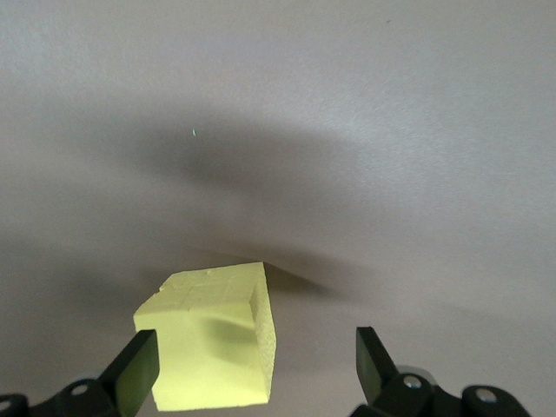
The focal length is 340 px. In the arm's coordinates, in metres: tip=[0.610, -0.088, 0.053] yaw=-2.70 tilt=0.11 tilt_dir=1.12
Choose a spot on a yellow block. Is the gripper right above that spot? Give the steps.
Yellow block: at (209, 316)
Going straight down, the gripper lands at: (259, 326)
Gap right in the image ~ -0.023 m
Gap up in the image ~ 0.008 m
Image right, in the arm's axes = (cos(yaw), sin(yaw)) = (cos(-2.70), sin(-2.70)) = (-0.904, -0.427)
Image up, in the arm's axes = (-sin(yaw), cos(yaw)) = (0.427, -0.904)
Move = gap right * image right + gap up * image up = -0.023 * (-0.904, -0.427) + 0.008 * (0.427, -0.904) = (0.024, 0.003) m
Target = tip + move = (0.610, -0.088) + (0.024, 0.003) = (0.634, -0.085) m
Length of the move = sqrt(0.024**2 + 0.003**2) = 0.024 m
Lined up (within 0.02 m)? 0.024 >= 0.02, so no
